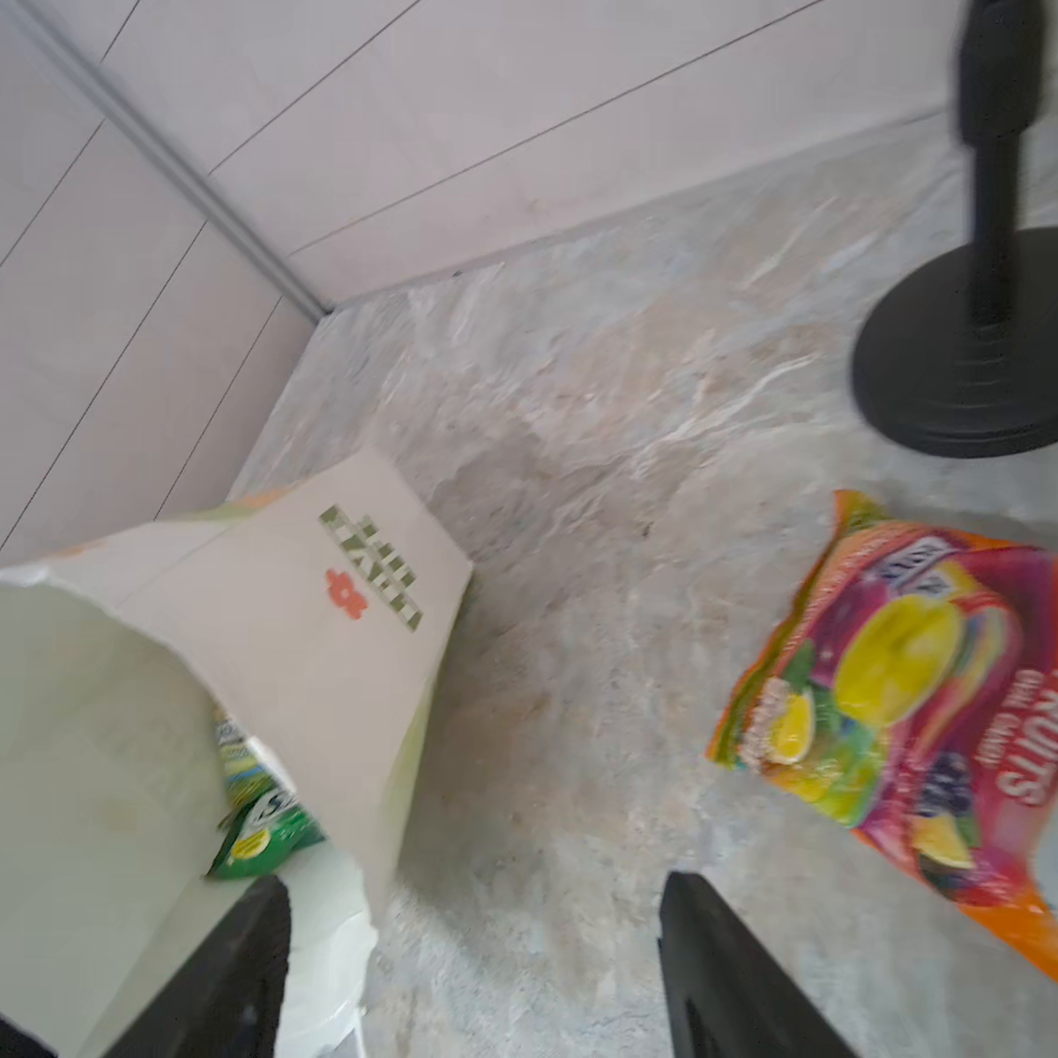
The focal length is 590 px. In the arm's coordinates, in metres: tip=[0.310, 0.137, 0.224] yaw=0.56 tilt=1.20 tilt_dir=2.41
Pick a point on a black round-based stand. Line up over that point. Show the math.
Black round-based stand: pixel (1017, 336)
Where the gripper would land: (772, 985)
Error right in the picture ≈ 0.175 m
Error up in the picture ≈ 0.217 m
Picture right, in the arm's axes = (cos(yaw), sin(yaw)) = (cos(0.56), sin(0.56)) = (0.847, 0.531)
Picture up, in the arm's axes = (-sin(yaw), cos(yaw)) = (-0.531, 0.847)
Move = error right × picture right + error up × picture up = 0.175 × (0.847, 0.531) + 0.217 × (-0.531, 0.847) = (0.033, 0.277) m
New position = tip + move = (0.310, 0.137) + (0.033, 0.277) = (0.343, 0.414) m
Distance to move = √(0.033² + 0.277²) = 0.279 m
Lined up before the move (within 0.02 m)? 0.279 ≥ 0.02, so no
